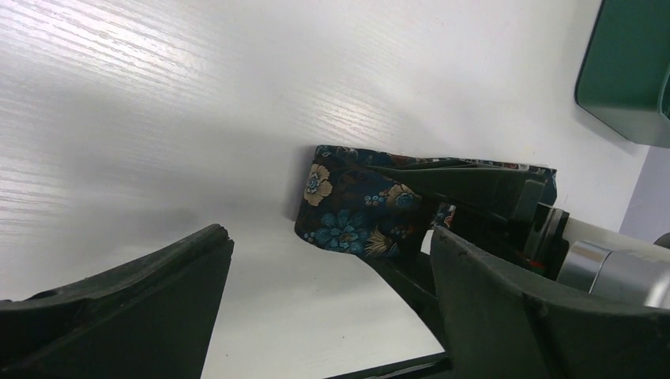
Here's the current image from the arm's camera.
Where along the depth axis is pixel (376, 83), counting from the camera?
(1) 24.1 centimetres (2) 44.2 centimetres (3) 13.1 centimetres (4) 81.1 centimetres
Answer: 1
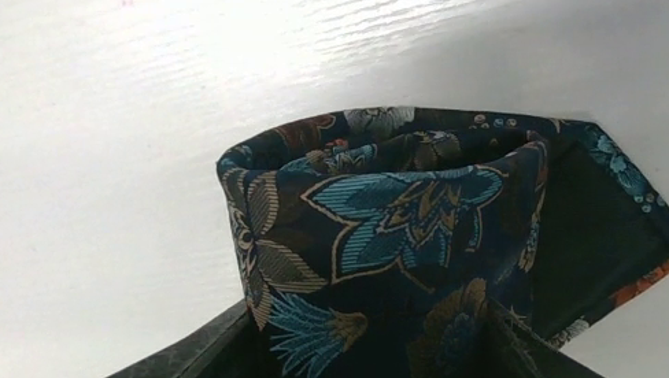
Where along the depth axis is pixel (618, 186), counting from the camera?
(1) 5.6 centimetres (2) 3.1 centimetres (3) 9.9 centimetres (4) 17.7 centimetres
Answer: 4
